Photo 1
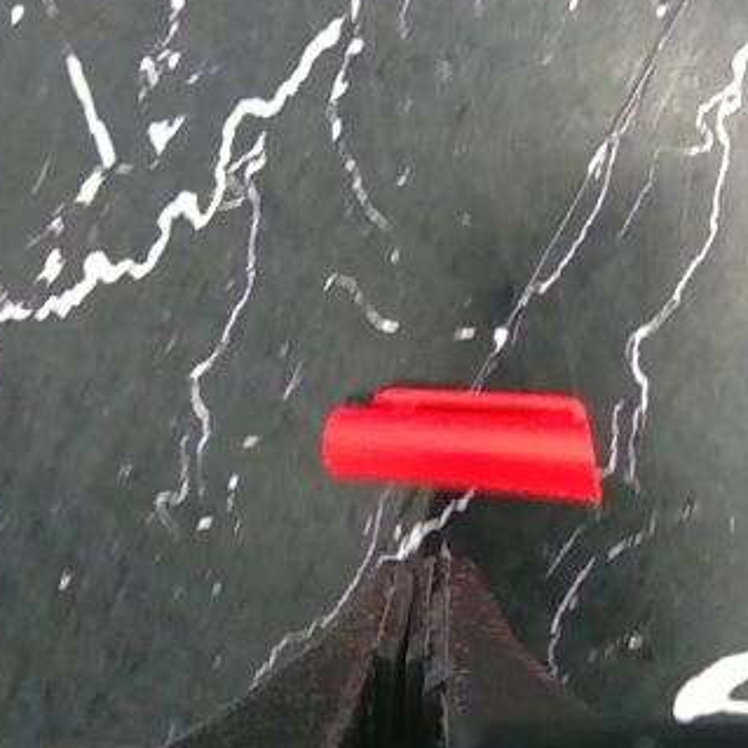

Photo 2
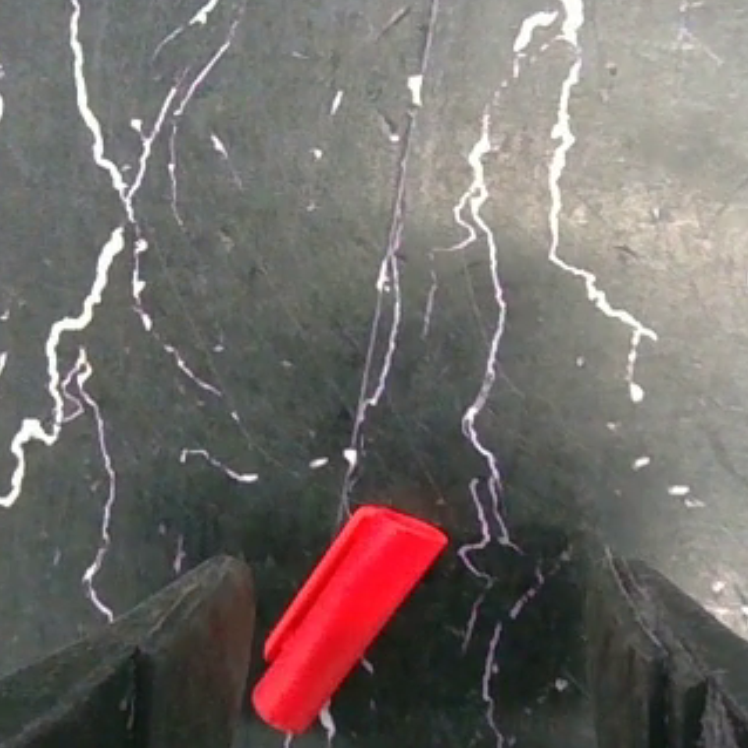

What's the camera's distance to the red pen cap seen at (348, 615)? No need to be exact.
About 164 mm
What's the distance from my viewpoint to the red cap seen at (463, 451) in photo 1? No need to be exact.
About 147 mm
